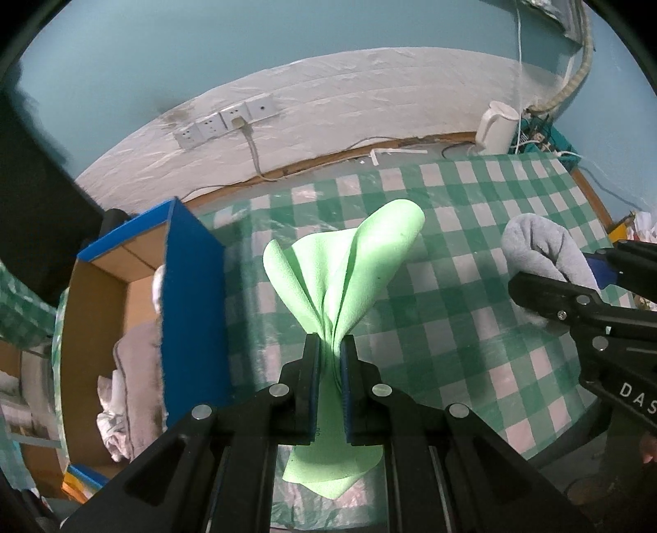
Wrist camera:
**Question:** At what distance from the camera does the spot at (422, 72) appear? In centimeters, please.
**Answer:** Roughly 58.0 cm.

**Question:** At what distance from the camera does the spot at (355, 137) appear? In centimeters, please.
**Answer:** Roughly 81.2 cm.

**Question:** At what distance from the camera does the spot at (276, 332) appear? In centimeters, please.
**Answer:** Roughly 24.8 cm.

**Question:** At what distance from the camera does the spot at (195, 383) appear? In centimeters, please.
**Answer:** Roughly 18.2 cm.

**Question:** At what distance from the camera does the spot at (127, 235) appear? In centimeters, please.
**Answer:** Roughly 24.2 cm.

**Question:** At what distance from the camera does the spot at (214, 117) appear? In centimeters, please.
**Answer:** Roughly 61.5 cm.

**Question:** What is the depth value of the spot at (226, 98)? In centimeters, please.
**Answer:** Roughly 57.2 cm.

